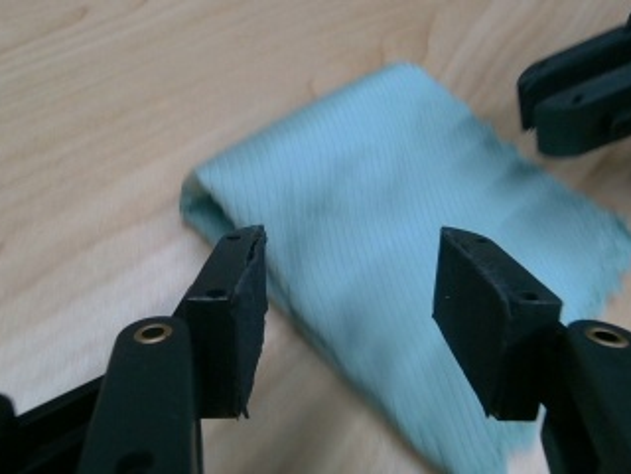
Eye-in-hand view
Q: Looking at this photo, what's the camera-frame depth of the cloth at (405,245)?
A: The depth is 5.9 inches.
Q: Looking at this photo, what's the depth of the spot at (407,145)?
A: The depth is 6.7 inches.
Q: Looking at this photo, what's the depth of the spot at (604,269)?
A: The depth is 6.4 inches.
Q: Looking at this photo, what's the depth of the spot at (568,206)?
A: The depth is 7.0 inches.
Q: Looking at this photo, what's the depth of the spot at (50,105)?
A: The depth is 6.2 inches.
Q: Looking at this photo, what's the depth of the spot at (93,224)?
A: The depth is 5.3 inches.
